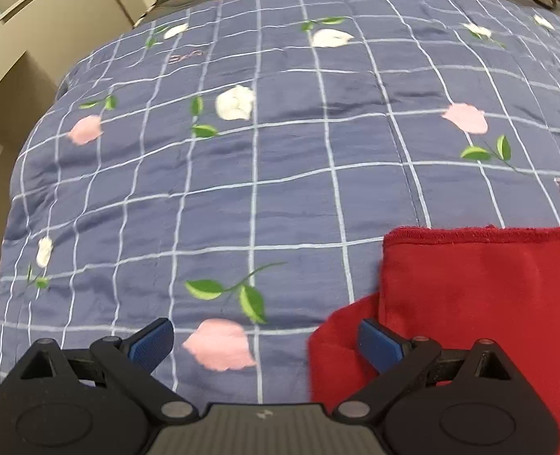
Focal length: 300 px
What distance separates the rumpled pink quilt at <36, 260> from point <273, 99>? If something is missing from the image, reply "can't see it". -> can't see it
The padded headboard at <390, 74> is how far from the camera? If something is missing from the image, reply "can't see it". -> can't see it
